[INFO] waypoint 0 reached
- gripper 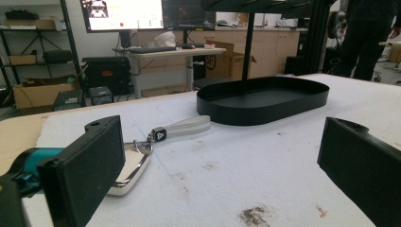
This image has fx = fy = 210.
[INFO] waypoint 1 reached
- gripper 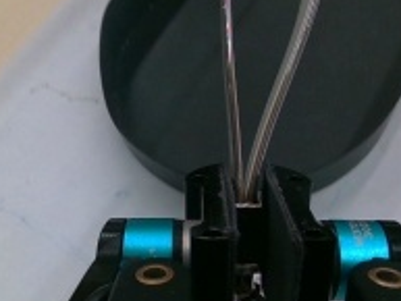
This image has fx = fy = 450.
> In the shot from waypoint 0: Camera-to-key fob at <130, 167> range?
The depth is 0.2 meters.
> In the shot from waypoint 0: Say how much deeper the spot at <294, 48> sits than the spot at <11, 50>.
Depth difference is 0.9 meters.
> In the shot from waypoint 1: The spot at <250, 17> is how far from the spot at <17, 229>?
Straight line: 0.2 meters.
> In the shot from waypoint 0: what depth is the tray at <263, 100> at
Roughly 0.4 meters from the viewpoint.
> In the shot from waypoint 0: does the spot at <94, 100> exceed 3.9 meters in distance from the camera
Nope
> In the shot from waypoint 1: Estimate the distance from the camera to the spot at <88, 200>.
It's roughly 0.2 meters from the lens.
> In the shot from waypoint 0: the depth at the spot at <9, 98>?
Estimated at 2.2 meters.
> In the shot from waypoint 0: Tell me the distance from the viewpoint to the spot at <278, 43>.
Looks like 3.1 meters.
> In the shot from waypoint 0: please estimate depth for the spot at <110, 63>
Estimated at 2.6 meters.
